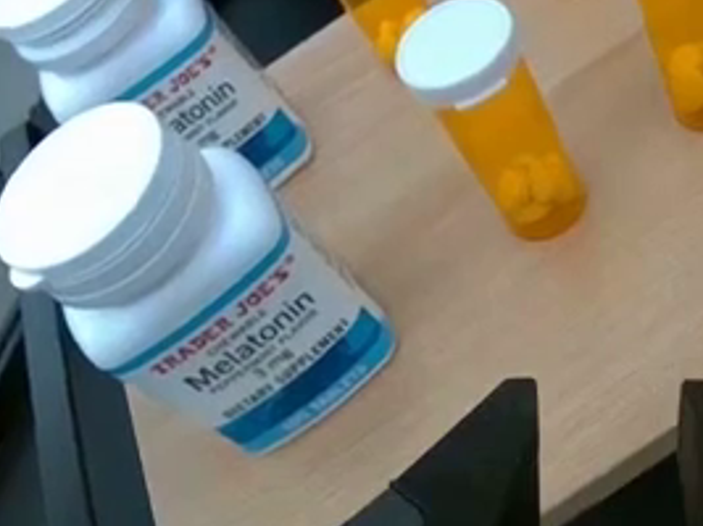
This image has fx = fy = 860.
1. How far is the point at column 161, row 419 from me, looking through this camera?
Around 0.248 m.
2. How far is the point at column 325, row 222 from me, looking through this camera?
Around 0.258 m.
3. How far is the point at column 177, row 224 from me, looking through this camera?
Around 0.168 m.
4. How far is the point at column 85, row 203 from me, looking through this camera?
Around 0.166 m.
5. How far is the point at column 659, row 248 from me, looking through this camera?
Around 0.197 m.
6. How far is the point at column 88, row 156 from me, looking through this camera?
Around 0.174 m.
